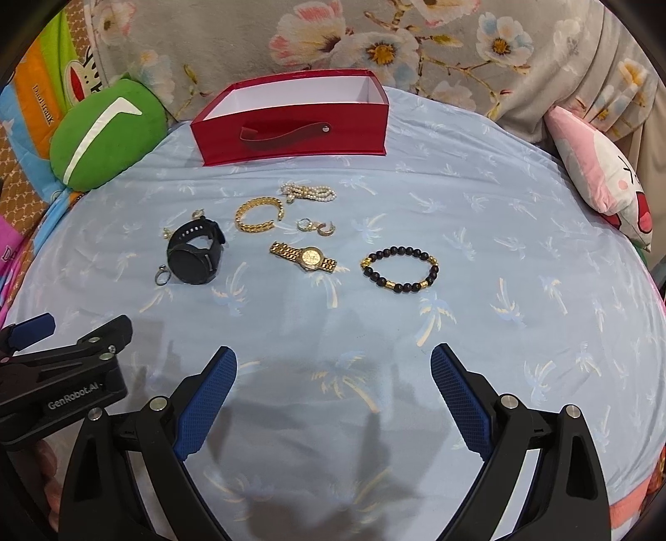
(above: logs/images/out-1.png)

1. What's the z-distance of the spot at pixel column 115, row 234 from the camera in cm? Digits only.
28.8
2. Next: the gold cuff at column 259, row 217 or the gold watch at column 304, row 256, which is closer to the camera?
gold watch
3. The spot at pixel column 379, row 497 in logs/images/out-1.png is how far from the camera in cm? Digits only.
12.2
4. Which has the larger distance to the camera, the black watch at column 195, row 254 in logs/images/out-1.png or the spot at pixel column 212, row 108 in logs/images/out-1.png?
spot at pixel column 212, row 108 in logs/images/out-1.png
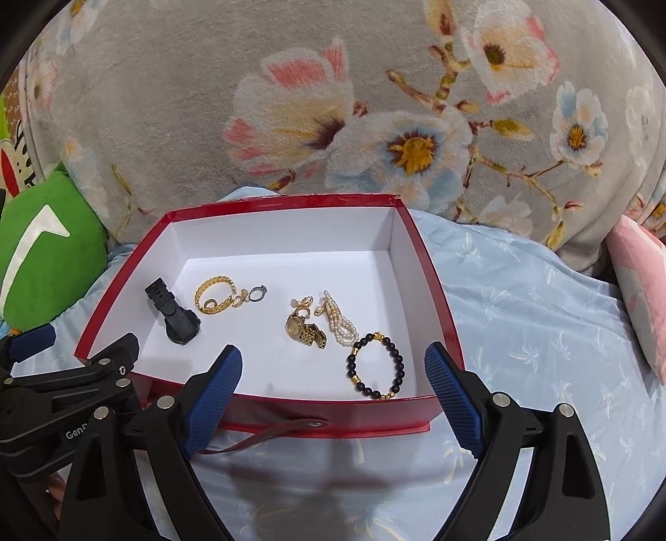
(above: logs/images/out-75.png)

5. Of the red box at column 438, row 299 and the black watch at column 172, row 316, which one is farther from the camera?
black watch
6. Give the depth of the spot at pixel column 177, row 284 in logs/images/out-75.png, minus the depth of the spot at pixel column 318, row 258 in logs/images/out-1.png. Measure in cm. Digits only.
8.6
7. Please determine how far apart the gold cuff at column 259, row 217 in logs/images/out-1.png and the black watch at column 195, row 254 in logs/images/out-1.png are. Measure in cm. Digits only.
10.6
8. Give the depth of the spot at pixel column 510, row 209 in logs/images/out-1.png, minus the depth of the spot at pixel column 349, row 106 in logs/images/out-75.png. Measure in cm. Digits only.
4.6
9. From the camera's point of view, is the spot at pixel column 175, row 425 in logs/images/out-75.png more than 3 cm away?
yes
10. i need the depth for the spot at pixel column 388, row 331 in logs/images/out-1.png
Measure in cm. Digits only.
20.1
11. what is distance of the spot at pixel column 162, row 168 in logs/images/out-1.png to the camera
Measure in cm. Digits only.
40.7
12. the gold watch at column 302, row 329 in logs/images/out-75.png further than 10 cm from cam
yes
